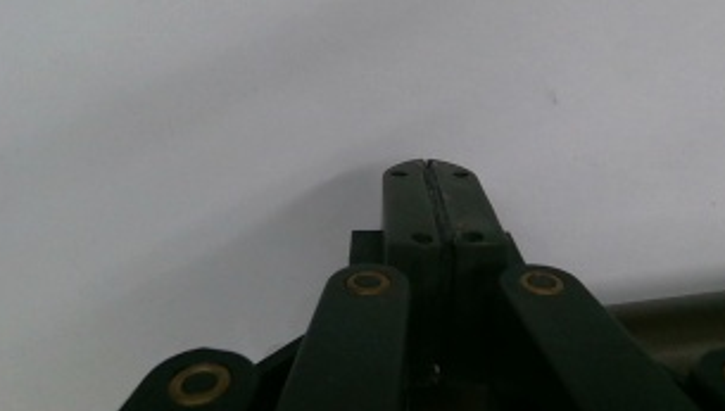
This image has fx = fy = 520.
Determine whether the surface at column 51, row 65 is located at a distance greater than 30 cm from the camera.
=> No.
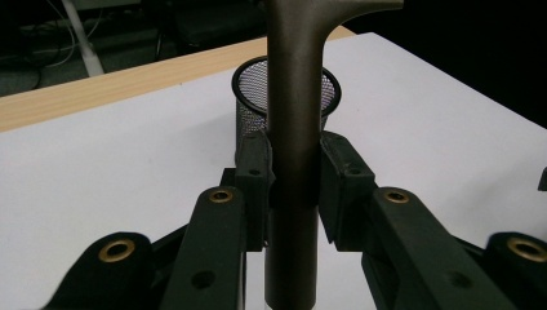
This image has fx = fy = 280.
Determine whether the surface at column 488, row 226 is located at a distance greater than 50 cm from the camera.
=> No.
